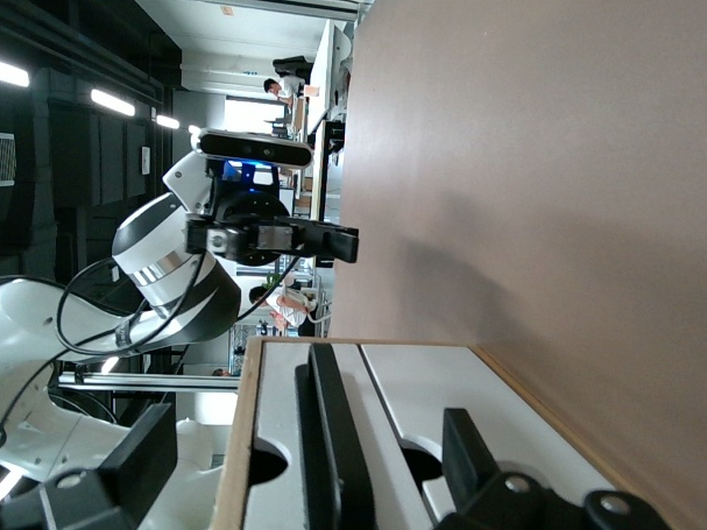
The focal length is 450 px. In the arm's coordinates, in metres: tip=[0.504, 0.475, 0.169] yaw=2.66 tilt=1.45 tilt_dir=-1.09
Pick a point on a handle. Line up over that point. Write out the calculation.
Handle: at (327, 437)
Spot straight below the gripper: right of the image
Error right in the image: about -0.028 m
Error up in the image: about -0.005 m
Image right, in the arm's axes = (cos(yaw), sin(yaw)) = (cos(2.66), sin(2.66)) = (-0.886, 0.463)
Image up, in the arm's axes = (-sin(yaw), cos(yaw)) = (-0.463, -0.886)
Move = error right * image right + error up * image up = -0.028 * (-0.886, 0.463) + (-0.005) * (-0.463, -0.886) = (0.027, -0.009) m
New position = tip + move = (0.504, 0.475) + (0.027, -0.009) = (0.531, 0.466) m
Distance to move = sqrt(0.027^2 + (-0.009)^2) = 0.028 m
Lined up already (within 0.02 m)? 0.028 >= 0.02, so no
